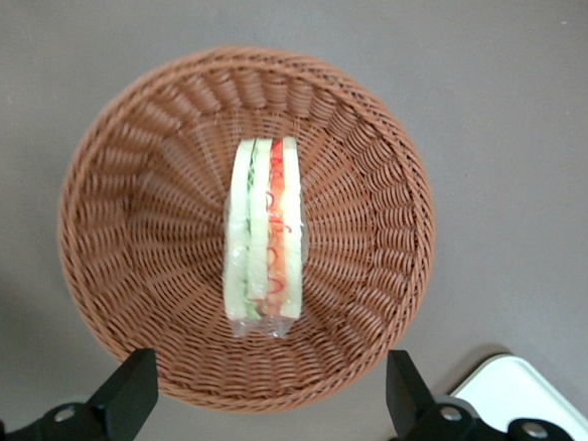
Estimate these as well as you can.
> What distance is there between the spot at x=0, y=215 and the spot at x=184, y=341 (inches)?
7.6 inches.
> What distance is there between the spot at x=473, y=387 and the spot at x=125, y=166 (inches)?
15.7 inches.
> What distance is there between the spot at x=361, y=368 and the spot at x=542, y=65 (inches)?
12.4 inches.
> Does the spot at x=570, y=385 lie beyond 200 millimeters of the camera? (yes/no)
Yes.
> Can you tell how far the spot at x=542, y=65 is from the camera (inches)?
13.9 inches.
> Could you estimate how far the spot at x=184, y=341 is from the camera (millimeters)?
350 millimeters.
